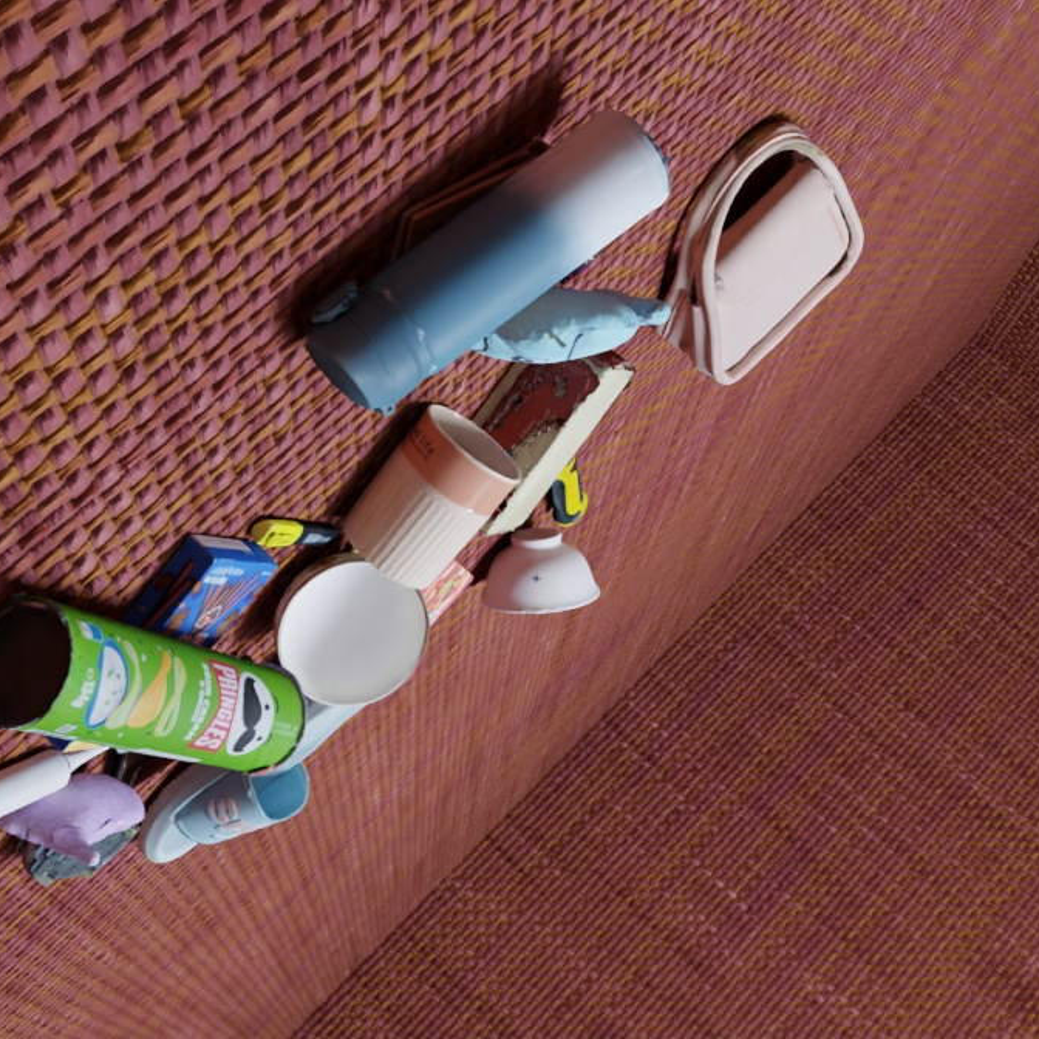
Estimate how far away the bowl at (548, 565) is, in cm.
139.7
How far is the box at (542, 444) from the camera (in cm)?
109.6
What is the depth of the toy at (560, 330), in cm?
94.3
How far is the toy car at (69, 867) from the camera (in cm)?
99.8
